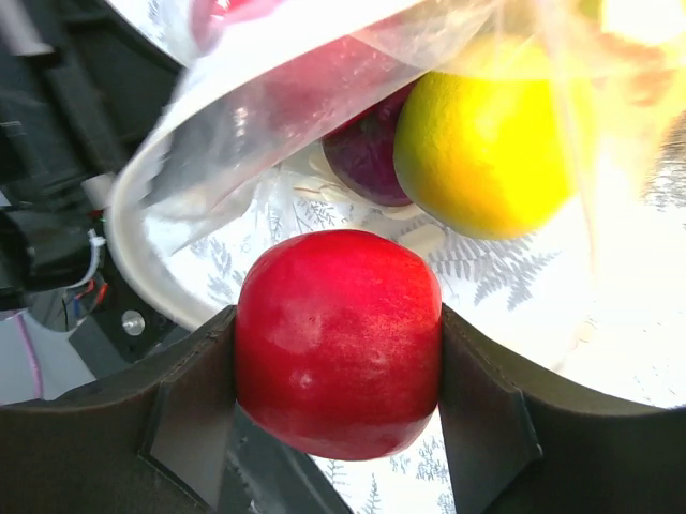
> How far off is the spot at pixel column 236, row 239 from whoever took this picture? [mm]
Around 286 millimeters.
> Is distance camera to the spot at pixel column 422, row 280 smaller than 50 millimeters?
No.
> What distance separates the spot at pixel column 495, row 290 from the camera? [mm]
Around 240 millimeters.
